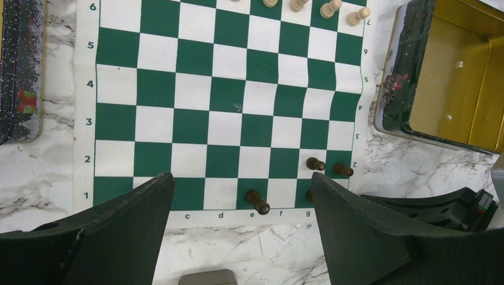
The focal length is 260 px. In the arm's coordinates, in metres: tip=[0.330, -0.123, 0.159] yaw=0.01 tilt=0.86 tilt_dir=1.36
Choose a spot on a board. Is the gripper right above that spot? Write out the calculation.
Board: pixel (224, 84)
Going straight down, the gripper lands at: (213, 157)
Gap right in the picture ≈ 0.012 m
Gap up in the picture ≈ 0.081 m
Picture right, in the arm's axes = (cos(yaw), sin(yaw)) = (cos(0.01), sin(0.01)) = (1.000, 0.010)
Picture up, in the arm's axes = (-sin(yaw), cos(yaw)) = (-0.010, 1.000)
Move = gap right * picture right + gap up * picture up = 0.012 * (1.000, 0.010) + 0.081 * (-0.010, 1.000) = (0.011, 0.081) m
Target = tip + move = (0.330, -0.123) + (0.011, 0.081) = (0.341, -0.042) m
Length of the move = sqrt(0.011^2 + 0.081^2) = 0.082 m
Lined up (within 0.02 m)? 0.082 >= 0.02, so no
